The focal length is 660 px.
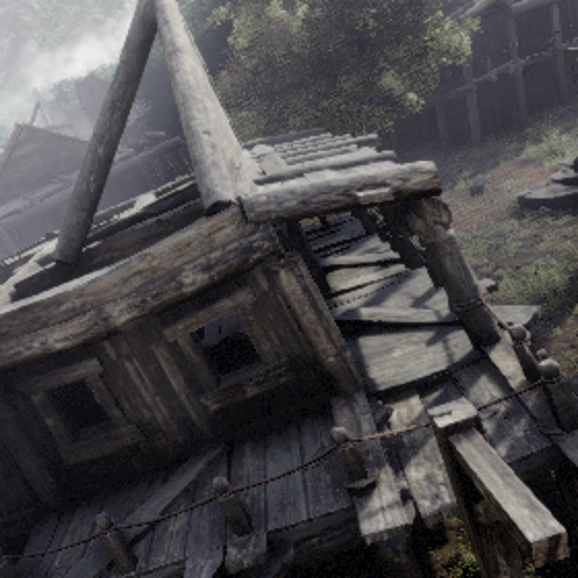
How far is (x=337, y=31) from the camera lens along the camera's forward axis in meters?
23.2

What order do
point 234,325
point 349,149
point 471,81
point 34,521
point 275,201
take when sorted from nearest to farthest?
point 275,201 → point 34,521 → point 349,149 → point 234,325 → point 471,81

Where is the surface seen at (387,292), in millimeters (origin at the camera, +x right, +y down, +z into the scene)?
(1821, 174, 13178)

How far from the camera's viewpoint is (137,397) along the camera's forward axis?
936cm

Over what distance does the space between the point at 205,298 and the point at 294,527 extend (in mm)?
3364

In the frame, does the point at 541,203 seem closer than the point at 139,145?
Yes

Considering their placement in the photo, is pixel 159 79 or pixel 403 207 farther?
pixel 159 79

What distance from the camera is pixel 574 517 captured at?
7411mm

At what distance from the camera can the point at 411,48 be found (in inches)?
946

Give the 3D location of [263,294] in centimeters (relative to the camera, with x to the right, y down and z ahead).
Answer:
(-39, 13, 903)

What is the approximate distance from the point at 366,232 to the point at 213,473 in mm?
10452

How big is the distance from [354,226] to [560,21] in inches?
892

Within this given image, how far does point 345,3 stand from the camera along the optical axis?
78.6 ft

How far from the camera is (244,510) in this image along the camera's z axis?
7.41m

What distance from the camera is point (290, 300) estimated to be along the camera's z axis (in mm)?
8972

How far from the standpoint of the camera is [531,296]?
1690cm

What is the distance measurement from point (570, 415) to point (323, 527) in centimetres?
288

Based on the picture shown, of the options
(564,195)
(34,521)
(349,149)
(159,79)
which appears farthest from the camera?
(159,79)

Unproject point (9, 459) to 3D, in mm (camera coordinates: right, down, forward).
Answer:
(-4293, 2606, 9433)

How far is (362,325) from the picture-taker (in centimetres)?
1178

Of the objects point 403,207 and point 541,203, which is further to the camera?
point 541,203

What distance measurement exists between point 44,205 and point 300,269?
29.1 m

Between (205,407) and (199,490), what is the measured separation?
4.00 ft
